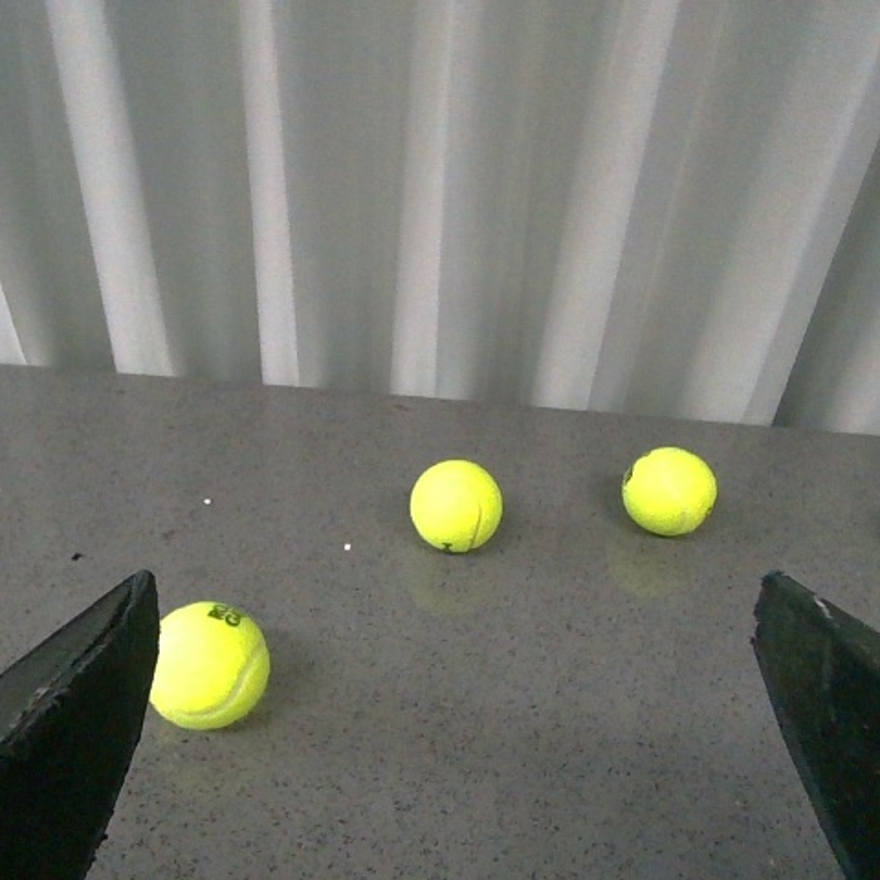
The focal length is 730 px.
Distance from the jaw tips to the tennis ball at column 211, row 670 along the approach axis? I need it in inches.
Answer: 7.5in
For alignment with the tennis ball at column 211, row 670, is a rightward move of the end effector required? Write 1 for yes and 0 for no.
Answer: 0
